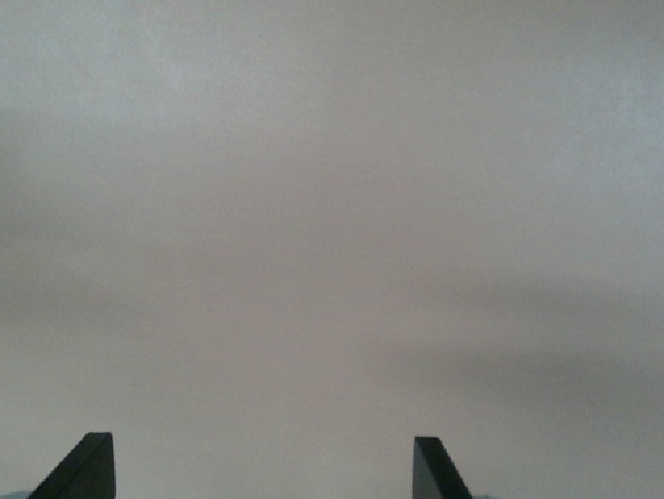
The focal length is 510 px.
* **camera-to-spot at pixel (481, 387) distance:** 59 cm
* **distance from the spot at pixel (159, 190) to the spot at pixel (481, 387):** 43 cm
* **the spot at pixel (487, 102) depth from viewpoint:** 53 cm
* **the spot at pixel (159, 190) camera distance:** 57 cm
